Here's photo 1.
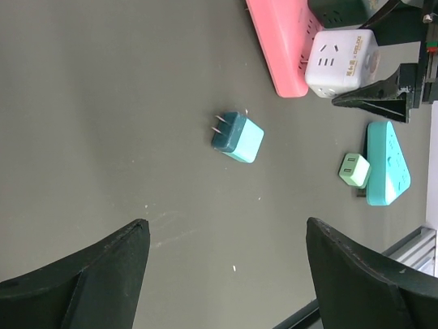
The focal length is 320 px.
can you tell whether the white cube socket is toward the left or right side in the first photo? right
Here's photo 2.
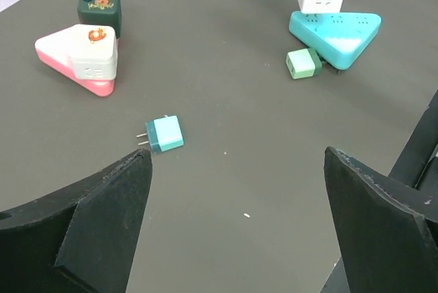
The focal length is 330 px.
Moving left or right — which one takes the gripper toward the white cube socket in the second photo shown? left
